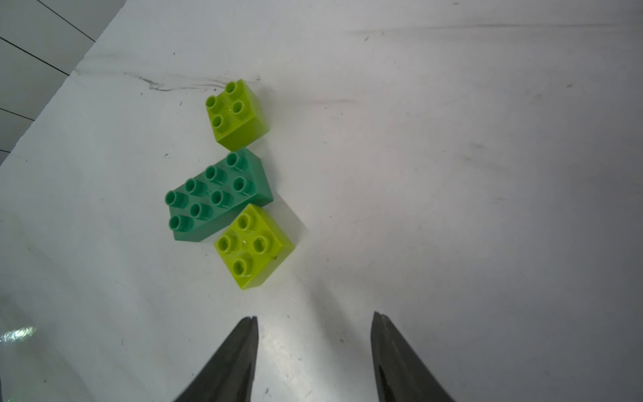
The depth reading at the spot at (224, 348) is 7.5 cm.
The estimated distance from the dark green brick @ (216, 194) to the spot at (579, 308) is 17.7 cm.
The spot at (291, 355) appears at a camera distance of 12.2 cm.
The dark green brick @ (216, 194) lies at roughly 13.4 cm from the camera.
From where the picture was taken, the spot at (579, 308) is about 9.1 cm away.
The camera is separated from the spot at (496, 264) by 10.3 cm.
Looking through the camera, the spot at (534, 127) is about 10.9 cm away.
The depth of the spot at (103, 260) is 18.2 cm.
